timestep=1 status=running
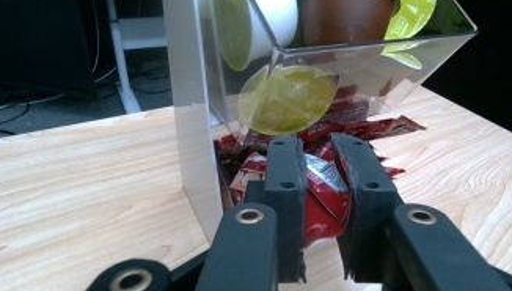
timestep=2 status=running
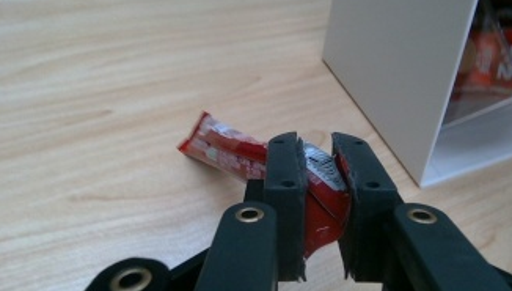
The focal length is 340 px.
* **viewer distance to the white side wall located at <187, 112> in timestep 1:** 0.265 m
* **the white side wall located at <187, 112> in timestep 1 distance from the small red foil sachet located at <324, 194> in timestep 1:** 0.191 m
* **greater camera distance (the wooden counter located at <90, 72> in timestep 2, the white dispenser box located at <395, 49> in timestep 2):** the wooden counter
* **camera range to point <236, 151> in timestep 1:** 0.234 m
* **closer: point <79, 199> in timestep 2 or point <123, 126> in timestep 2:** point <79, 199> in timestep 2
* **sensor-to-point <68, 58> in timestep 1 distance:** 1.441 m
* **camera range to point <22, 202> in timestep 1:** 0.331 m
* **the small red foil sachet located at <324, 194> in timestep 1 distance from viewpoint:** 0.091 m
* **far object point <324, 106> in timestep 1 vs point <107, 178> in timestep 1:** point <107, 178> in timestep 1
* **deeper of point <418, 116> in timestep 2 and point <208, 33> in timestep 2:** point <208, 33> in timestep 2
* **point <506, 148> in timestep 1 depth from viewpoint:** 0.451 m
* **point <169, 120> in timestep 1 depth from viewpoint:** 0.461 m
